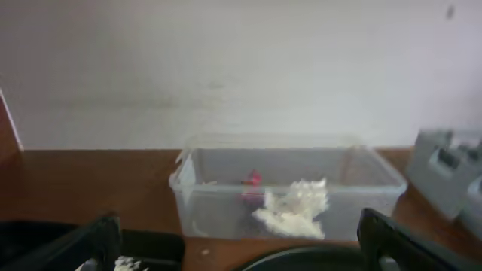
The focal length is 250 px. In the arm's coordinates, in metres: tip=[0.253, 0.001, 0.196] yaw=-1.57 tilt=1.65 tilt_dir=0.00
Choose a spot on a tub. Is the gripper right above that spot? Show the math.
Tub: pixel (218, 196)
Going straight down, the gripper lands: below the picture
Offset right in the picture ≈ -0.028 m
Offset up in the picture ≈ 0.193 m
Picture right, in the arm's axes = (cos(yaw), sin(yaw)) = (cos(-1.57), sin(-1.57)) = (0.001, -1.000)
Picture up, in the arm's axes = (-sin(yaw), cos(yaw)) = (1.000, 0.001)
Move = offset right * picture right + offset up * picture up = -0.028 * (0.001, -1.000) + 0.193 * (1.000, 0.001) = (0.193, 0.028) m
Target = tip + move = (0.253, 0.001) + (0.193, 0.028) = (0.446, 0.029) m
Distance to move = sqrt(0.193^2 + 0.028^2) = 0.195 m
Lined up (within 0.02 m)? 0.195 >= 0.02, so no
